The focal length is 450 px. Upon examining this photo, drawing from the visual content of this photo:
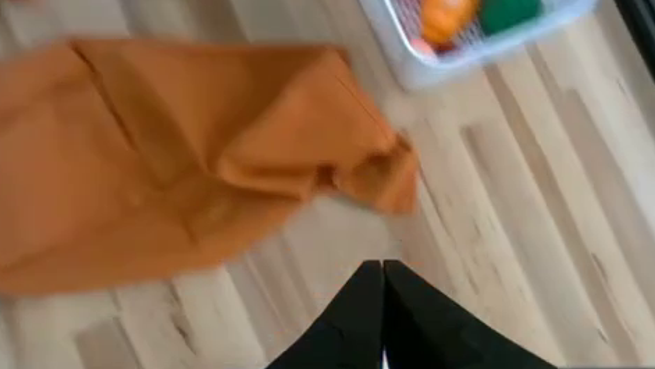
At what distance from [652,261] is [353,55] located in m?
0.310

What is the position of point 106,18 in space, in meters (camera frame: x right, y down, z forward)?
(-0.185, -0.139, 0.389)

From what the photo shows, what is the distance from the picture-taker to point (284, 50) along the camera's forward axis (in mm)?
369

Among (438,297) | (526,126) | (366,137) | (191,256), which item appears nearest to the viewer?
(438,297)

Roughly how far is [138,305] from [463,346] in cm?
34.9

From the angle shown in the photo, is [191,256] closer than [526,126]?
Yes

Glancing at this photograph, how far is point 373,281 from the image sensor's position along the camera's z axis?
0.091m

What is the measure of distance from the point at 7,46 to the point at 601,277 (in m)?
0.531

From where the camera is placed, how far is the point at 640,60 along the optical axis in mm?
392

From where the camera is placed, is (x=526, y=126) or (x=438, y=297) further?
(x=526, y=126)

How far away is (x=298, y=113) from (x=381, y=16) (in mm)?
96

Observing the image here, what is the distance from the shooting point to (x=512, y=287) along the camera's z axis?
0.366 metres

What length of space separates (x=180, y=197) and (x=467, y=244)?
0.774 feet

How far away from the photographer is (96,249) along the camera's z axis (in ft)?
1.158

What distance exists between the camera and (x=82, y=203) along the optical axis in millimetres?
355

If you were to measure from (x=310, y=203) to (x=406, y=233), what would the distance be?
3.25 inches

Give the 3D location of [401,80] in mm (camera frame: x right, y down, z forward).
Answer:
(60, -84, 368)

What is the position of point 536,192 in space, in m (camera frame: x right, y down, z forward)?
(0.177, 0.007, 0.377)

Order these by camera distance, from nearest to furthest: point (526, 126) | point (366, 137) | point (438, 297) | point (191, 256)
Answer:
point (438, 297)
point (366, 137)
point (191, 256)
point (526, 126)

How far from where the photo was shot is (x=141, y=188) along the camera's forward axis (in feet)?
1.188

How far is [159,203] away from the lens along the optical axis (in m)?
0.360

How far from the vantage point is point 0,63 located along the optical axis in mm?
353

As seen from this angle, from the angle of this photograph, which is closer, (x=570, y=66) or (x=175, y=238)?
(x=175, y=238)
